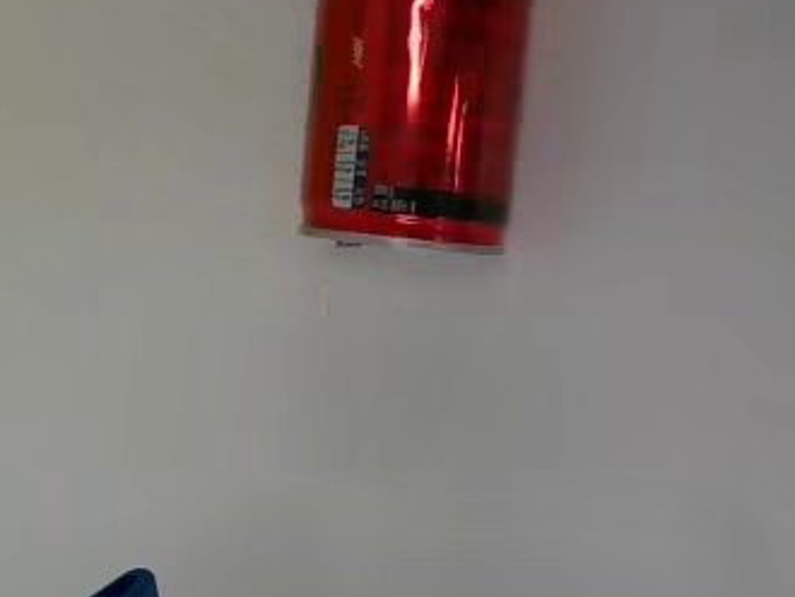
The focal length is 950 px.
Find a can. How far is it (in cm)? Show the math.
Position in the image: (430, 18)
Edge pixels: (319, 1), (530, 20)
Apparent size = sqrt((530 - 319)^2 + (20 - 1)^2) = 212 px
Physical size: about 5.0 cm
Distance from the camera = focal length * physical size / apparent size = 950 * 5.0 / 212 = 22.4 cm
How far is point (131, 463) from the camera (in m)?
0.300
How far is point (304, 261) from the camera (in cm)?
27.7
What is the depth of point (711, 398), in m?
0.243
